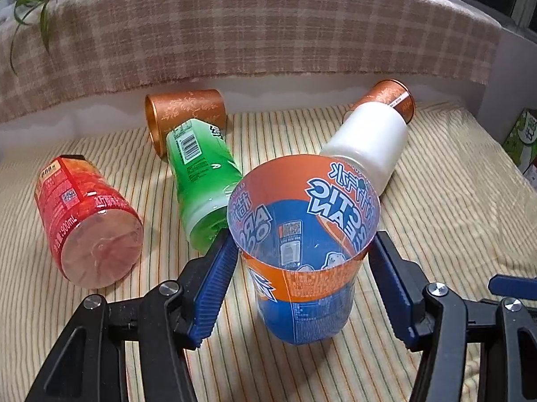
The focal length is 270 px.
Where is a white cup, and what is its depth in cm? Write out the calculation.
Position in the image: (372, 137)
Endpoints: (344, 122), (398, 159)
Size in pixels = sqrt((398 - 344)**2 + (159 - 122)**2) = 65 px
True size ~ 6.6 cm
Depth = focal length * true size / size in pixels = 270 * 6.6 / 65 = 27.4 cm
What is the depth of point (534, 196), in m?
0.32
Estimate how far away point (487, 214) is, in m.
0.28
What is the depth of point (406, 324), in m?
0.07
